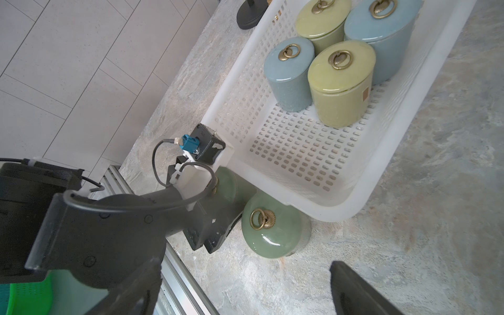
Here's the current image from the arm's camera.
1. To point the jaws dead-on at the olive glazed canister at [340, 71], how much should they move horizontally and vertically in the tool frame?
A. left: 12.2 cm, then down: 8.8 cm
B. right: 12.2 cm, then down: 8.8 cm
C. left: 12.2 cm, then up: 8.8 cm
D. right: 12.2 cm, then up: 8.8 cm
D. right: 12.2 cm, then up: 8.8 cm
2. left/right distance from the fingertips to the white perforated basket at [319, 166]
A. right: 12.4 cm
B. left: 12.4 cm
A. right: 12.4 cm
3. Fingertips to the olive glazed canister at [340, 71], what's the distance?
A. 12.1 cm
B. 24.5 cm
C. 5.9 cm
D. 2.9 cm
B. 24.5 cm
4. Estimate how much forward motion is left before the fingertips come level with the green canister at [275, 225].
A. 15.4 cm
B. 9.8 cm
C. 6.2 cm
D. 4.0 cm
B. 9.8 cm
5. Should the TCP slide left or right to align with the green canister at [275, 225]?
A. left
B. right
B. right
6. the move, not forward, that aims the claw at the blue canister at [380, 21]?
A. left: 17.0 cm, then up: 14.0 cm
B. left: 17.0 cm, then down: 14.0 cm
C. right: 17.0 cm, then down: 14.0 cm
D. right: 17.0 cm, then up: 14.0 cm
D. right: 17.0 cm, then up: 14.0 cm
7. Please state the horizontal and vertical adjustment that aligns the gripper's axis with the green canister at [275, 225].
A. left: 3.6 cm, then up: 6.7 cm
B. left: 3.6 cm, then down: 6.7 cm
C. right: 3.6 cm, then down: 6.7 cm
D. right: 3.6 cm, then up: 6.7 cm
C. right: 3.6 cm, then down: 6.7 cm
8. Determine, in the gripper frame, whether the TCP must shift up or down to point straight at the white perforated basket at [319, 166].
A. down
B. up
A. down
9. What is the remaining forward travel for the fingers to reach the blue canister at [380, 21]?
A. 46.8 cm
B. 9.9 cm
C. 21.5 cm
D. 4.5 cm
C. 21.5 cm
